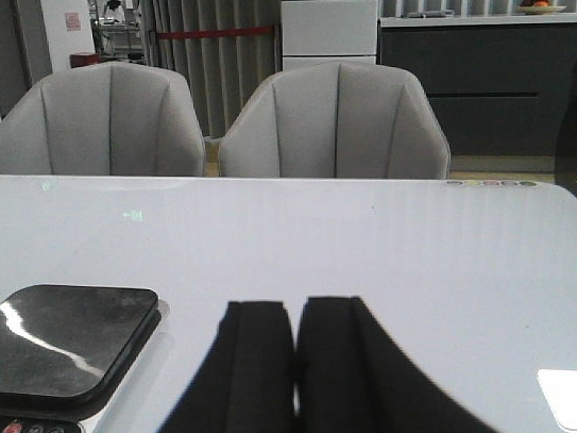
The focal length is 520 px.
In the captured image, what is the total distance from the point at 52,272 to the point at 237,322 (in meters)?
0.560

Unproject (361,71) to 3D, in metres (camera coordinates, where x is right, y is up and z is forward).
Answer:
(0.165, 0.325, 1.167)

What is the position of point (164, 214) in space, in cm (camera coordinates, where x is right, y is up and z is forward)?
(-18.1, 0.3, 76.1)

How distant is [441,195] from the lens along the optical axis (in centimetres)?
79.9

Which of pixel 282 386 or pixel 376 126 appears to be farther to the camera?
pixel 376 126

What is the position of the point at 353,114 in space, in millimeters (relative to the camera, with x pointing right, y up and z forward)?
(144, 226, 1154)

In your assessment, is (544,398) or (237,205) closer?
(544,398)

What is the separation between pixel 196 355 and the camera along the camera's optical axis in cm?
44.9

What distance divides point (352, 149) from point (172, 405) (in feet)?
2.805

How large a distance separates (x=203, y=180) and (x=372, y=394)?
0.846 meters

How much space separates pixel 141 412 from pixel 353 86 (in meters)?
0.918

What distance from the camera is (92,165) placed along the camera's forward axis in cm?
123.4

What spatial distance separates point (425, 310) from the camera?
508 mm

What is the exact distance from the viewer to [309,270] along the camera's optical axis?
587 millimetres

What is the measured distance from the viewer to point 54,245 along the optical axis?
0.667m

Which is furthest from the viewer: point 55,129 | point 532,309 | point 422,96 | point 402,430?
point 55,129

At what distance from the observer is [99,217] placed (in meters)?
0.754

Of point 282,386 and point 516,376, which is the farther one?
point 516,376

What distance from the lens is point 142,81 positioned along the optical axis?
1.200 m

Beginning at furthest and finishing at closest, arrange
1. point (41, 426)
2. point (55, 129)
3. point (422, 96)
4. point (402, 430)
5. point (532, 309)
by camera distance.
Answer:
point (55, 129)
point (422, 96)
point (532, 309)
point (41, 426)
point (402, 430)

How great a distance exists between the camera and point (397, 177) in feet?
3.603

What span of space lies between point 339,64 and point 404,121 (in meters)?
0.234

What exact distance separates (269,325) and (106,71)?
49.67 inches
